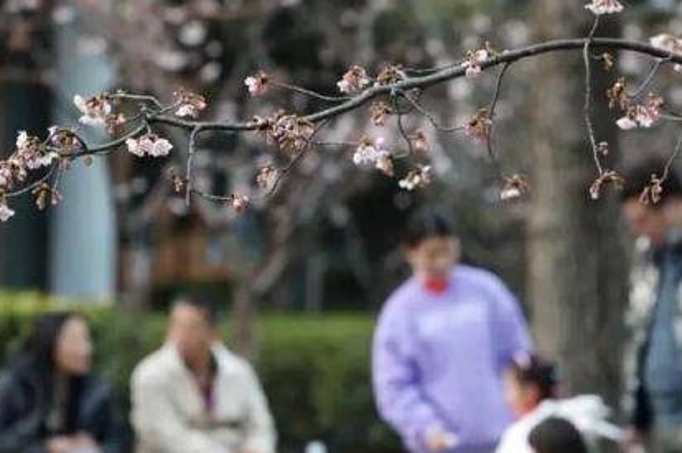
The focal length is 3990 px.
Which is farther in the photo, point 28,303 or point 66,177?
point 66,177

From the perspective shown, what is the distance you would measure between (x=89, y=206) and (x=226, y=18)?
664cm

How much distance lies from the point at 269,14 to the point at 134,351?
11.4 feet

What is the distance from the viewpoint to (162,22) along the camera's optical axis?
27358mm

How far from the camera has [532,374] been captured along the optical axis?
44.1 feet

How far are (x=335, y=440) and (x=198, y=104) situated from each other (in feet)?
69.5

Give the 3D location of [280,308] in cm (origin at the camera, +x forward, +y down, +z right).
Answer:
(4673, 96, -70)

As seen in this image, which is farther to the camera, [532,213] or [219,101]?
[219,101]

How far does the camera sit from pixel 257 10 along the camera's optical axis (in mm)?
28025

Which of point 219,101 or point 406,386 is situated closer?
point 406,386

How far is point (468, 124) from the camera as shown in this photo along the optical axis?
7.13 metres

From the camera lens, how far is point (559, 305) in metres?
16.6

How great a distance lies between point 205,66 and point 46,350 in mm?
13312

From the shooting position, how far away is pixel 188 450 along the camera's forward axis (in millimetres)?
15848

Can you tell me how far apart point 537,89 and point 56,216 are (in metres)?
19.8

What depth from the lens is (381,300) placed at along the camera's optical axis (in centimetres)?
4465

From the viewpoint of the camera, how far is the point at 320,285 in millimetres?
49534

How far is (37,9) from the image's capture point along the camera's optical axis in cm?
2680

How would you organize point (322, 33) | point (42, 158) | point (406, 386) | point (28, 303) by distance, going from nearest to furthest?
point (42, 158) < point (406, 386) < point (28, 303) < point (322, 33)

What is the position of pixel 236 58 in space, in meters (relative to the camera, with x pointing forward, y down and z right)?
(31.54, -1.33, -0.83)

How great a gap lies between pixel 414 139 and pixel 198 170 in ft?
71.3

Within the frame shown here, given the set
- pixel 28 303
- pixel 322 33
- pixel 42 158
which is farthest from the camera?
pixel 322 33

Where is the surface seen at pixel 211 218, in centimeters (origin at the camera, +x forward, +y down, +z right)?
(2487, -5, -81)
